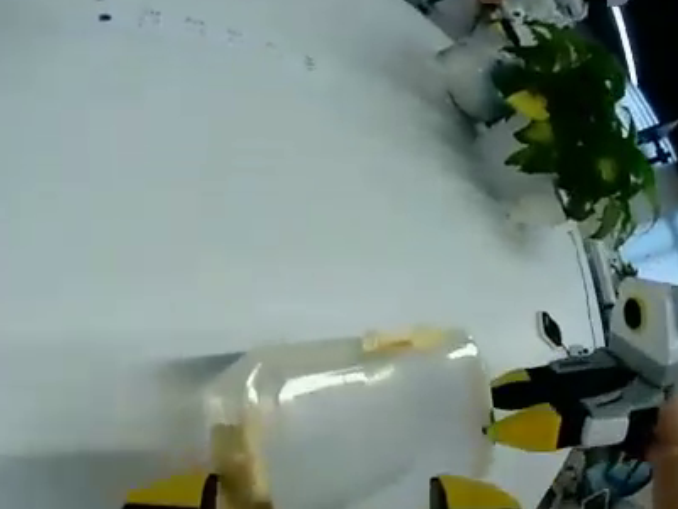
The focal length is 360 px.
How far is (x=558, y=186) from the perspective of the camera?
47.9cm

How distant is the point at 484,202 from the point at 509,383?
0.36 metres

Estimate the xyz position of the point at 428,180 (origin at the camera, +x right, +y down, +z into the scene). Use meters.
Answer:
(0.107, -0.092, 0.417)

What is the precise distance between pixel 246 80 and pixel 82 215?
0.18 metres

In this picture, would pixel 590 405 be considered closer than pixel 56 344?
No

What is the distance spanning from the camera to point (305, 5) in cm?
39.6

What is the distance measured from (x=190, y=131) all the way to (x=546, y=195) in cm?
49.2

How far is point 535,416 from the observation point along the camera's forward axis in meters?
0.17

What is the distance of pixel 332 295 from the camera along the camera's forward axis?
0.25m

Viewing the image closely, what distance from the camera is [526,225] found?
26.77 inches

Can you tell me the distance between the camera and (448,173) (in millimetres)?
470

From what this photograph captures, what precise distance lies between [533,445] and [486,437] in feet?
0.12

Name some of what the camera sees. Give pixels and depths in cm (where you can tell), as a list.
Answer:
- potted plant (570,97): 38.6 cm
- white table (46,200): 14.1 cm
- clear plastic container (359,420)
- yellow latch (239,498)

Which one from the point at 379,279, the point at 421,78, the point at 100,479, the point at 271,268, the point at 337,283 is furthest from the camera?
the point at 421,78

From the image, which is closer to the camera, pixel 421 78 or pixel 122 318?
pixel 122 318

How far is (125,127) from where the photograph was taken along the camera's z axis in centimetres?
18.6

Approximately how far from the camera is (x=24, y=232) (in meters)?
0.13

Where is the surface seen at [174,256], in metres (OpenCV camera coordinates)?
(-0.090, -0.001, 0.184)
